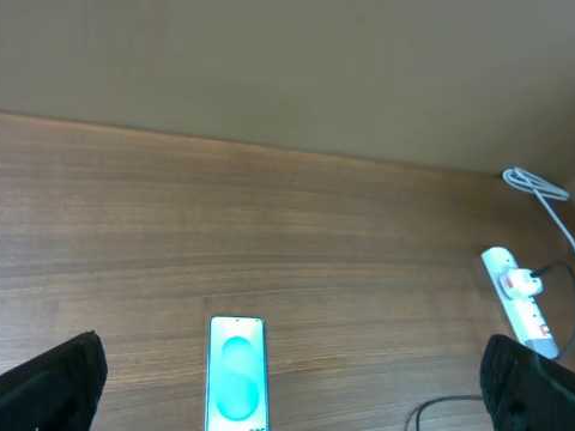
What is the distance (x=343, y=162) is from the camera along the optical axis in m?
0.738

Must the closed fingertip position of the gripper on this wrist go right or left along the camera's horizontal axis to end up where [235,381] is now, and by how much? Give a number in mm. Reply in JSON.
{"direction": "left", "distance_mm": 62}

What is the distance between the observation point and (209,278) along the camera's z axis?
520 mm

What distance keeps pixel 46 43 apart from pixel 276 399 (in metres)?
0.513

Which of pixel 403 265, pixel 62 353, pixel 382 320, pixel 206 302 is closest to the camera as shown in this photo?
pixel 62 353

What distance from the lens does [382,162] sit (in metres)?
0.779

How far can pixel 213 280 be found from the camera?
0.520m

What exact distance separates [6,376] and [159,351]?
41.1 cm

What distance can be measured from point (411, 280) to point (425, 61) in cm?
34.9

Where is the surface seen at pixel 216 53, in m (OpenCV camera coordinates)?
(-0.096, -0.218, 0.524)

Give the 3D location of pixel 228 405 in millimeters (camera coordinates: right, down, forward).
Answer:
(-66, 213, 435)

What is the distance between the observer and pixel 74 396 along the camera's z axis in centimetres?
8.4

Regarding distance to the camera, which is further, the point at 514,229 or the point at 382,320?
the point at 514,229

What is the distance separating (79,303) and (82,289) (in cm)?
1.8

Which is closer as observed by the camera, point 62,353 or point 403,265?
point 62,353

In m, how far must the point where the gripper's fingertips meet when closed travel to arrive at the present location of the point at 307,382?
0.429

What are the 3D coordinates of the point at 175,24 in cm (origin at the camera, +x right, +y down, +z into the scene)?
(-13.8, -23.7, 48.2)

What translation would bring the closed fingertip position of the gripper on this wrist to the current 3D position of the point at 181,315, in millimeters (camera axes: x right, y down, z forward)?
(-132, 89, 386)

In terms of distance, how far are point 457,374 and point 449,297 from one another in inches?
5.01

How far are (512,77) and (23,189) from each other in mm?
764

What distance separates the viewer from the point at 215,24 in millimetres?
490

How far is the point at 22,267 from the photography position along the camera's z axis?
451 mm

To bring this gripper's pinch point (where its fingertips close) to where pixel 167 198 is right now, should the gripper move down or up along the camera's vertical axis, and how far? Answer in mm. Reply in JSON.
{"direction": "up", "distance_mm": 59}

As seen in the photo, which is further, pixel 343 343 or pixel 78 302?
pixel 343 343

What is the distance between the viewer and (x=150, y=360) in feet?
1.445

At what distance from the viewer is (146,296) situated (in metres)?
0.479

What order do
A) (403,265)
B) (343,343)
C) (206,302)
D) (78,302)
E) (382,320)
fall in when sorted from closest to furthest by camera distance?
(78,302) < (206,302) < (343,343) < (382,320) < (403,265)
